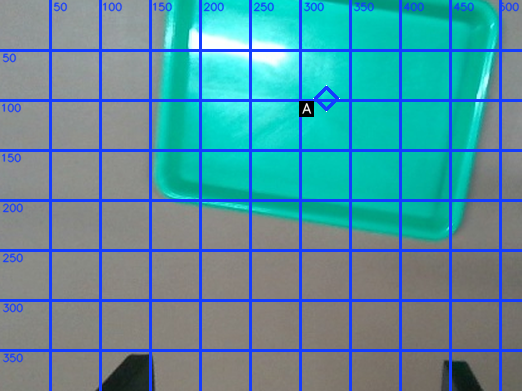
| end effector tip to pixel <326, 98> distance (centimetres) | 40 |
